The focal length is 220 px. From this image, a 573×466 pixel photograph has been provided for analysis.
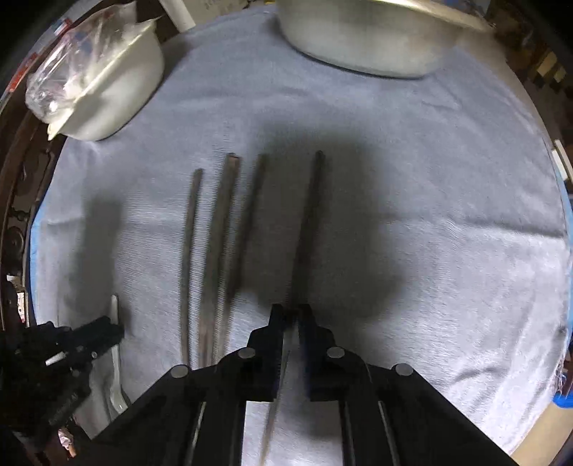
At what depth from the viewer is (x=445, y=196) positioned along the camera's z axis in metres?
0.120

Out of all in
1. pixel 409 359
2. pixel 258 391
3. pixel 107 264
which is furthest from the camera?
pixel 107 264

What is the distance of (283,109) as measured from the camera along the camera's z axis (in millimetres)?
141

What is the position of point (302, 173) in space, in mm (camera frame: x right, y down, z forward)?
(8, -50, 133)

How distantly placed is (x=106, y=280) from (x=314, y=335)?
0.600 feet

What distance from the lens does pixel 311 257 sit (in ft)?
0.416

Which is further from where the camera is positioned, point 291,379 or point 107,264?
point 107,264

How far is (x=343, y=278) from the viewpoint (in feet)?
0.405

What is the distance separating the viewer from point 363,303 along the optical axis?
0.396 feet

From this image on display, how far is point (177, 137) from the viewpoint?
0.150 m

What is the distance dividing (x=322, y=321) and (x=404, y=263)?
60 millimetres

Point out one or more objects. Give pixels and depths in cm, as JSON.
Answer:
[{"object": "dark chopsticks", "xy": [219, 229], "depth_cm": 13.5}, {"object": "single chopstick", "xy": [311, 222], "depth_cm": 12.9}, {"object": "grey-blue cloth", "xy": [430, 215], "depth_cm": 12.0}, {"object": "spoon", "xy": [115, 358], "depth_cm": 13.6}]

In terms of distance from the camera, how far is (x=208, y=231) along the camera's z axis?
0.136 m

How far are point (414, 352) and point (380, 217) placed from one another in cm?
8.8

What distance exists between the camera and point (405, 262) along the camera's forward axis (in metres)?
0.120

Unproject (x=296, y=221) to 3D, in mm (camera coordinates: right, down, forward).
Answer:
(4, -19, 130)

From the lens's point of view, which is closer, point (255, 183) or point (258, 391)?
point (258, 391)

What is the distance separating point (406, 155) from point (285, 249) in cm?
10.5
